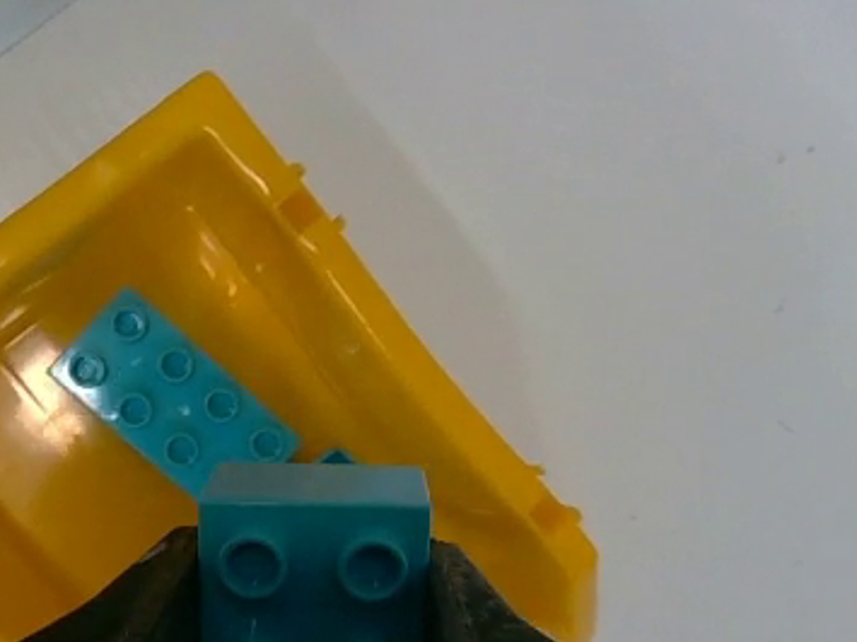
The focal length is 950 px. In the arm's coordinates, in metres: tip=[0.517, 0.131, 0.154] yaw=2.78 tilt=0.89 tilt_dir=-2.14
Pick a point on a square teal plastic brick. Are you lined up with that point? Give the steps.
Square teal plastic brick: at (317, 575)
Spot straight below the gripper: (314, 558)
Gap right in the image ≈ -0.003 m
Gap up in the image ≈ 0.000 m
Image right, in the arm's axes = (cos(yaw), sin(yaw)) = (cos(2.78), sin(2.78)) = (-0.935, 0.354)
Image up, in the arm's axes = (-sin(yaw), cos(yaw)) = (-0.354, -0.935)
Move = gap right × image right + gap up × image up = -0.003 × (-0.935, 0.354) + 0.000 × (-0.354, -0.935) = (0.003, -0.001) m
Target = tip + move = (0.517, 0.131) + (0.003, -0.001) = (0.520, 0.130) m
Length of the move = √(0.003² + (-0.001)²) = 0.003 m
Lined up (within 0.02 m)? 0.003 < 0.02, so yes
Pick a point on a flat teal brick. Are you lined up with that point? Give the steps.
Flat teal brick: at (172, 382)
Spot straight below the gripper: (314, 558)
Gap right in the image ≈ -0.016 m
Gap up in the image ≈ 0.033 m
Image right, in the arm's axes = (cos(yaw), sin(yaw)) = (cos(2.78), sin(2.78)) = (-0.935, 0.354)
Image up, in the arm's axes = (-sin(yaw), cos(yaw)) = (-0.354, -0.935)
Move = gap right × image right + gap up × image up = -0.016 × (-0.935, 0.354) + 0.033 × (-0.354, -0.935) = (0.003, -0.037) m
Target = tip + move = (0.517, 0.131) + (0.003, -0.037) = (0.520, 0.094) m
Length of the move = √(0.003² + (-0.037)²) = 0.037 m
Lined up (within 0.02 m)? 0.037 ≥ 0.02, so no
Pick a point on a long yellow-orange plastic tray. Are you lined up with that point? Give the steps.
Long yellow-orange plastic tray: at (389, 399)
Spot straight below the gripper: (314, 558)
Gap right in the image ≈ 0.032 m
Gap up in the image ≈ 0.027 m
Image right, in the arm's axes = (cos(yaw), sin(yaw)) = (cos(2.78), sin(2.78)) = (-0.935, 0.354)
Image up, in the arm's axes = (-sin(yaw), cos(yaw)) = (-0.354, -0.935)
Move = gap right × image right + gap up × image up = 0.032 × (-0.935, 0.354) + 0.027 × (-0.354, -0.935) = (-0.039, -0.014) m
Target = tip + move = (0.517, 0.131) + (-0.039, -0.014) = (0.478, 0.117) m
Length of the move = √((-0.039)² + (-0.014)²) = 0.041 m
Lined up (within 0.02 m)? 0.041 ≥ 0.02, so no
